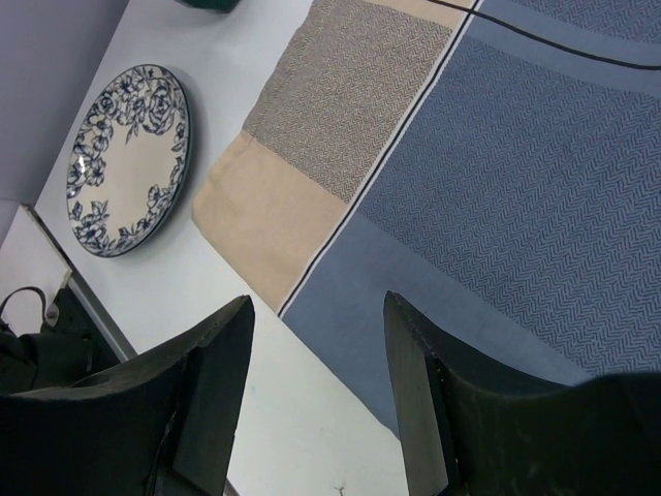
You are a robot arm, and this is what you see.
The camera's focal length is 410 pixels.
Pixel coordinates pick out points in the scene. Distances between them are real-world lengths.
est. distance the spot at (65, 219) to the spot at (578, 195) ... 56.6cm
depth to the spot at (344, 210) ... 31.0cm
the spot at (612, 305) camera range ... 21.6cm
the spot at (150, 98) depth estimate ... 44.9cm
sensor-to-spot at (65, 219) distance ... 52.2cm
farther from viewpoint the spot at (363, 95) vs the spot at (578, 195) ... the spot at (363, 95)
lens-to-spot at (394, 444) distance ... 26.8cm
